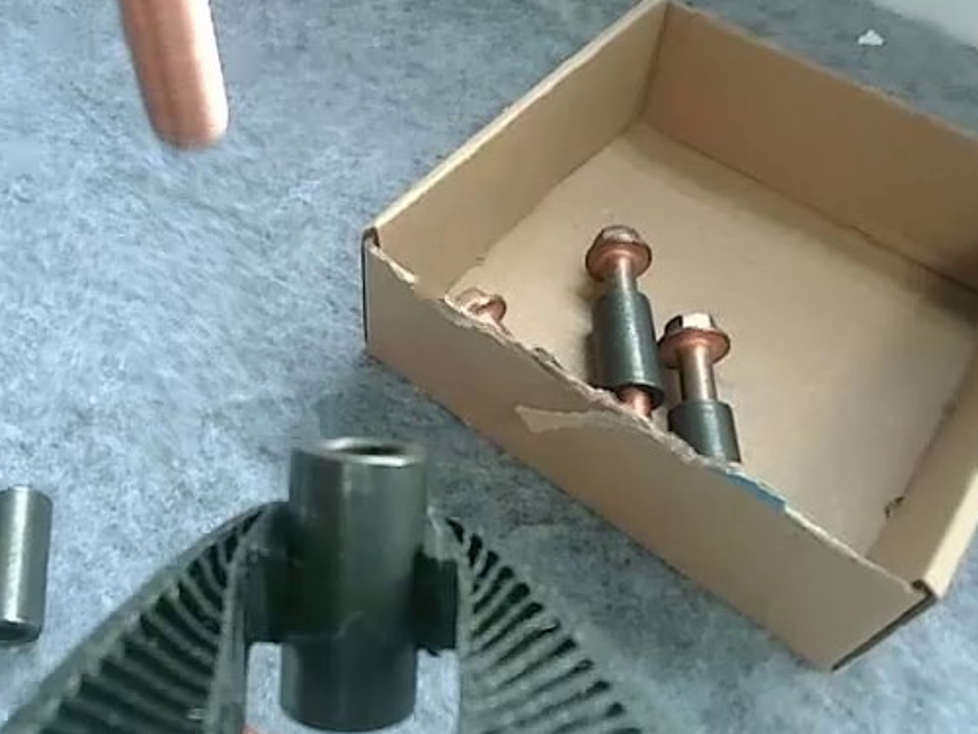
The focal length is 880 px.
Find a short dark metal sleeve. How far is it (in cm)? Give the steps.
Location: (10, 563)
Endpoints: (1, 644), (14, 486)
Apparent span = √((14 - 1)² + (644 - 486)²) = 159 px
Physical span ≈ 3.8 cm
Distance = focal length · physical span / apparent span = 880 · 3.8 / 159 = 21.0 cm
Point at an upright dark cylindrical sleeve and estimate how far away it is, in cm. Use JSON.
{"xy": [352, 608], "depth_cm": 11.4}
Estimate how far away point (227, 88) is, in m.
0.345
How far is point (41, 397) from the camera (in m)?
0.256
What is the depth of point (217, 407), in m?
0.256
